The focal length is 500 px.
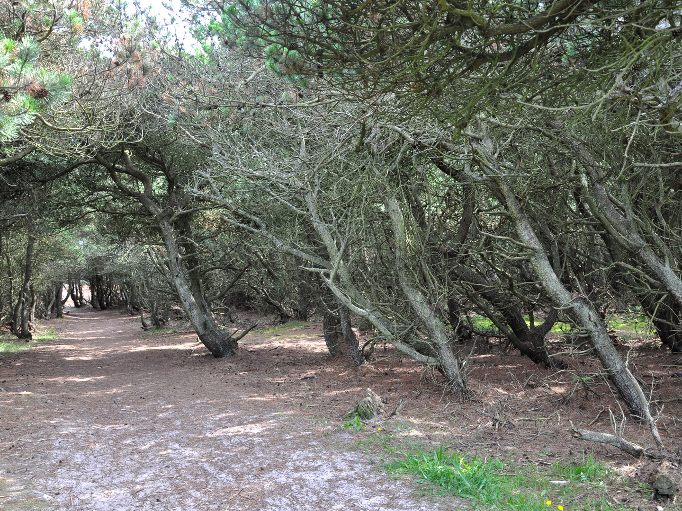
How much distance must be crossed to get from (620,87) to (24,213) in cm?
1048

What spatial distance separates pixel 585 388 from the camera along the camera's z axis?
21.6 ft

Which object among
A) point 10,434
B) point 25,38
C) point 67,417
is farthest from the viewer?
point 67,417

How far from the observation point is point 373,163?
686 centimetres

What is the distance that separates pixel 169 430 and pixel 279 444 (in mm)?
1697

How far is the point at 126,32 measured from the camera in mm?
6897

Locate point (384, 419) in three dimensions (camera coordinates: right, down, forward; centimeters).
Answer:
(56, 210, 641)

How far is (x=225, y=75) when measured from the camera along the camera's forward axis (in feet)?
24.7

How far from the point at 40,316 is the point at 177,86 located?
103ft

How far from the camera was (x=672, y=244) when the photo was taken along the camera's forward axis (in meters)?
6.40

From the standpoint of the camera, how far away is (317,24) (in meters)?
3.77

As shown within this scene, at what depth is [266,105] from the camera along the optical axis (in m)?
6.42

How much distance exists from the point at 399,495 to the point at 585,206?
5921mm

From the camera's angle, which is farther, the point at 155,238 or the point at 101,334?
the point at 101,334

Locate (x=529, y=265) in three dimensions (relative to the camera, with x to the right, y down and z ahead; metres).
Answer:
(3.68, 0.19, 9.76)

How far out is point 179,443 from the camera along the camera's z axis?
19.2 ft

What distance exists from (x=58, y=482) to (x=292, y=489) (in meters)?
2.16

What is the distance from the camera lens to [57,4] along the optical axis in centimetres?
658

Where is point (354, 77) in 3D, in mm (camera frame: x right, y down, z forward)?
(116, -1522, 4281)

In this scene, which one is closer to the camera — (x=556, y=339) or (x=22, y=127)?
(x=22, y=127)

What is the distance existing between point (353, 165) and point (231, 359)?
7.24 metres

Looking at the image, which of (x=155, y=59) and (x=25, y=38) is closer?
(x=25, y=38)

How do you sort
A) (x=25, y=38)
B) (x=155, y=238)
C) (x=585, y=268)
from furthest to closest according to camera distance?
(x=155, y=238)
(x=585, y=268)
(x=25, y=38)
